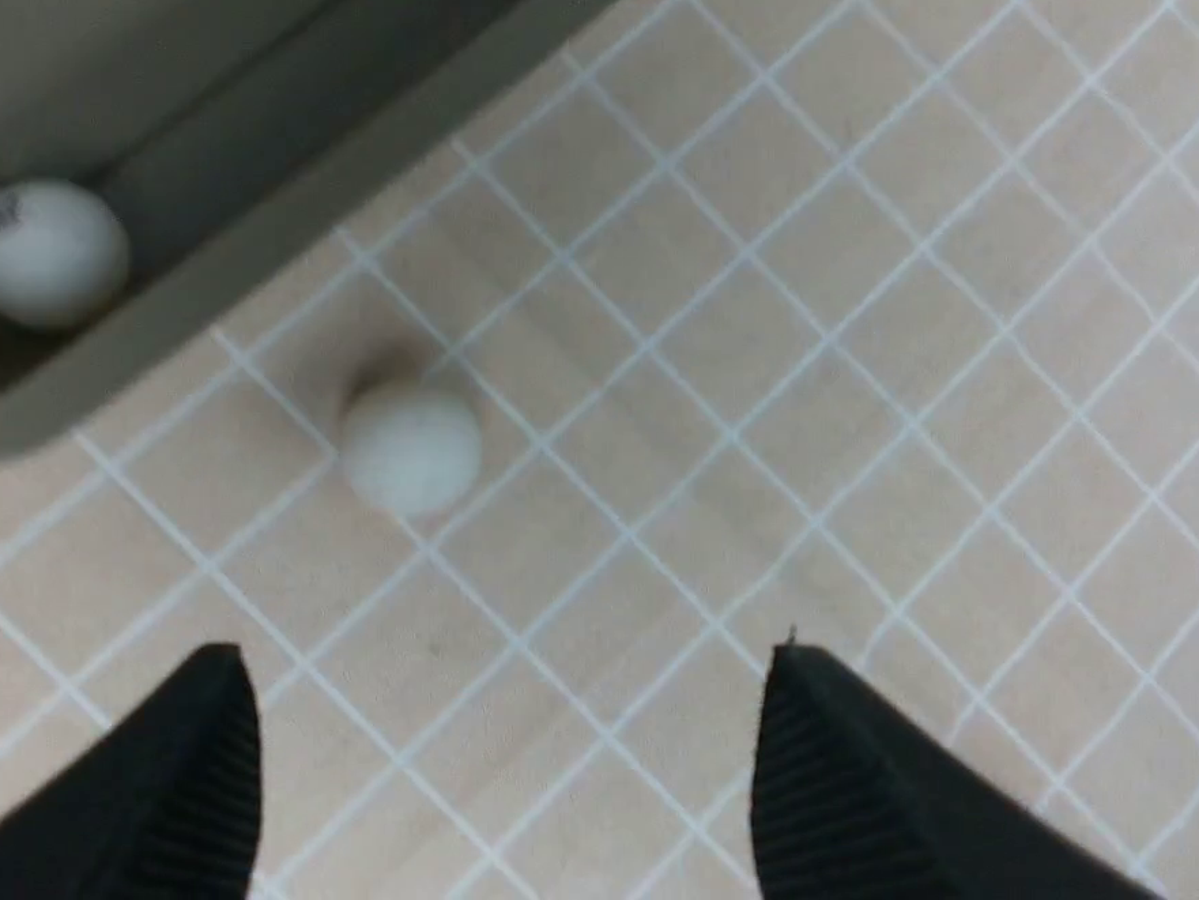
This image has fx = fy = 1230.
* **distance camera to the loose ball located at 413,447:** 32 centimeters
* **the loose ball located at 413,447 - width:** 4 centimeters
